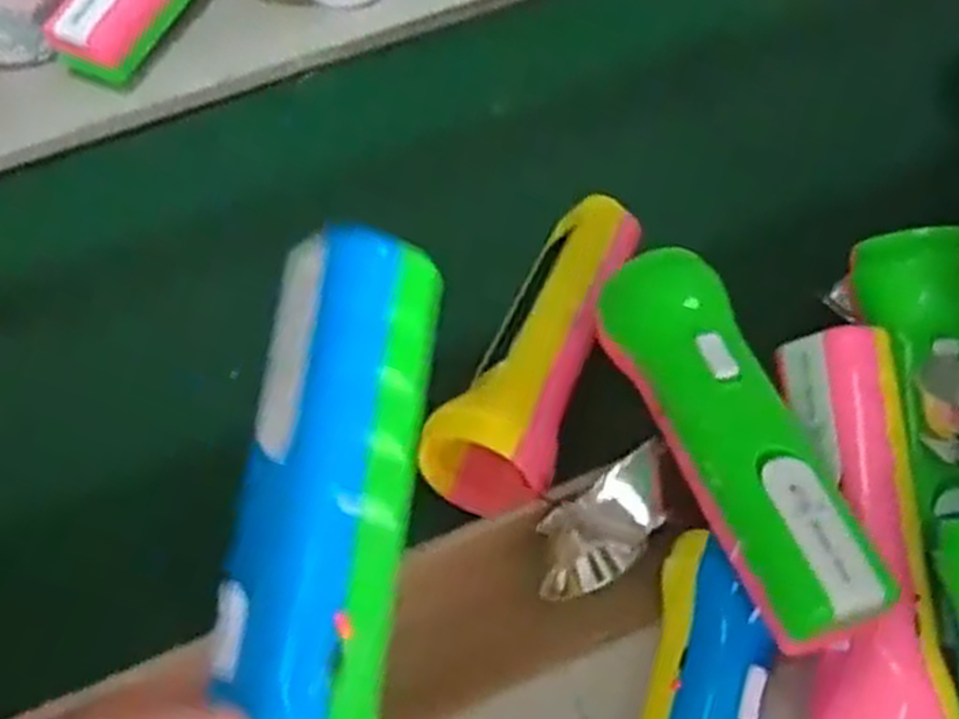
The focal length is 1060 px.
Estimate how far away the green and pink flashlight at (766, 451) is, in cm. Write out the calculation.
Opposite edges: (631, 261), (849, 633)
Physical span ≈ 15.8 cm
Apparent span = √((849 - 631)² + (633 - 261)²) = 431 px
Depth = focal length · physical span / apparent span = 1060 · 15.8 / 431 = 38.9 cm
